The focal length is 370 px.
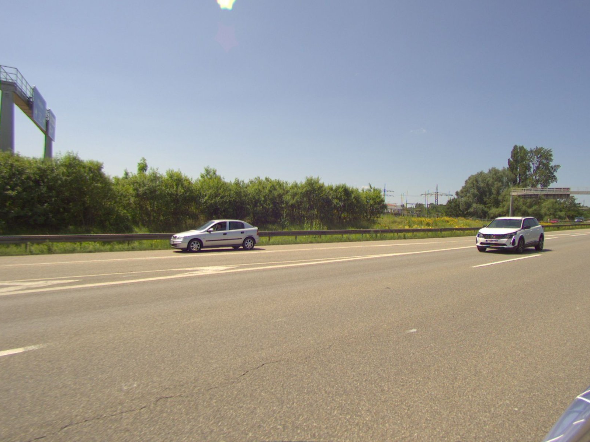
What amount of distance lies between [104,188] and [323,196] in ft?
52.3

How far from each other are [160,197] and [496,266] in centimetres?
1855

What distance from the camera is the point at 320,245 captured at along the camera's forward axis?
20418 mm

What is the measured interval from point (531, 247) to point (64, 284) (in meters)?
20.7

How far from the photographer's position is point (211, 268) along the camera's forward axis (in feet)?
35.1

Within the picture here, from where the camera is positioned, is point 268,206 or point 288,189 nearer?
point 268,206

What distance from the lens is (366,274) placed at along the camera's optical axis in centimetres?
986

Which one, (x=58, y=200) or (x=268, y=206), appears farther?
(x=268, y=206)

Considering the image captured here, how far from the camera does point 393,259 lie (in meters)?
13.7

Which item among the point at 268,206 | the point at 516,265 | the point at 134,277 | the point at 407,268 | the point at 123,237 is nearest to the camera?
the point at 134,277

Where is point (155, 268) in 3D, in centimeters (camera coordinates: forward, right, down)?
(1077, -410, 133)

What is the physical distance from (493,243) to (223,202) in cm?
1598

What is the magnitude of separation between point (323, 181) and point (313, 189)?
42.6 inches

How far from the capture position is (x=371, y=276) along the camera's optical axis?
952cm

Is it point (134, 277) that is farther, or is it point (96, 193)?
point (96, 193)

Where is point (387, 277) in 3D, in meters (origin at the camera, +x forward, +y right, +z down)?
(9.27, 2.34, 1.38)

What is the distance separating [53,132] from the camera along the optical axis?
37.4 m

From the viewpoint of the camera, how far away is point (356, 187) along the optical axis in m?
31.2

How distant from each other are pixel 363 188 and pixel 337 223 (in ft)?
22.7

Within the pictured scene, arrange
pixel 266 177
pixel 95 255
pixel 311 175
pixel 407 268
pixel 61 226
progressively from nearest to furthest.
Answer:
pixel 407 268 < pixel 95 255 < pixel 61 226 < pixel 311 175 < pixel 266 177

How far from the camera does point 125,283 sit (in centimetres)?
821

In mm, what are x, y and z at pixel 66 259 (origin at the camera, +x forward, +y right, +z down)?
(13343, -8332, 1331)

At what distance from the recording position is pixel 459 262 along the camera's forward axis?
41.7ft
